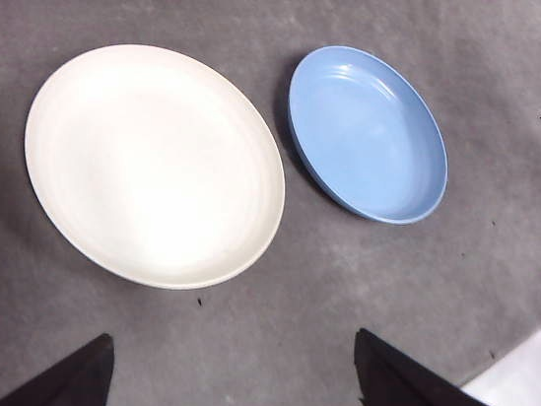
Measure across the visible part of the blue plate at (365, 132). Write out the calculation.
Real span ≈ 20.0 cm
Opposite edges: (304, 58), (428, 213)
Span in pixels = √((428 - 304)² + (213 - 58)²) = 198 px
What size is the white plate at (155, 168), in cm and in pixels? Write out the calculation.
Real span ≈ 20.2 cm
Opposite edges: (41, 90), (269, 243)
Span in pixels = √((269 - 41)² + (243 - 90)²) = 275 px
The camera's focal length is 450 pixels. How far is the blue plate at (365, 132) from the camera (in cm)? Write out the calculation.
Distance = focal length × real span / span in pixels = 450 × 20.0 / 198 = 45.5 cm
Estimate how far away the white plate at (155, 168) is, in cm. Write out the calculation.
Distance = focal length × real span / span in pixels = 450 × 20.2 / 275 = 33.1 cm
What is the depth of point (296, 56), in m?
0.482
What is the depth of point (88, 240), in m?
0.307
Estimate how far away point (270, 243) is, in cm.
39.0
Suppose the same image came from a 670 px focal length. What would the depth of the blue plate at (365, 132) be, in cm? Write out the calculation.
Distance = focal length × real span / span in pixels = 670 × 20.0 / 198 = 67.7 cm
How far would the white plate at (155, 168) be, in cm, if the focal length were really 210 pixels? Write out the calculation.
Distance = focal length × real span / span in pixels = 210 × 20.2 / 275 = 15.4 cm
